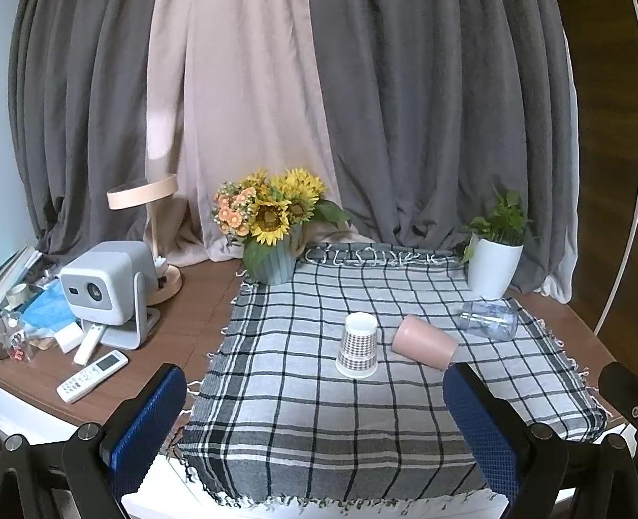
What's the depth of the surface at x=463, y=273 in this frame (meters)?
0.828m
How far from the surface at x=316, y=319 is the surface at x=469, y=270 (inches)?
16.6in
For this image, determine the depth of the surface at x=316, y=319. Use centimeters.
63.3cm
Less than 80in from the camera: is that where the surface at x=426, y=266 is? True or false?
true
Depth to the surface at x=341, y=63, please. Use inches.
26.1in
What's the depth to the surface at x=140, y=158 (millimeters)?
760mm
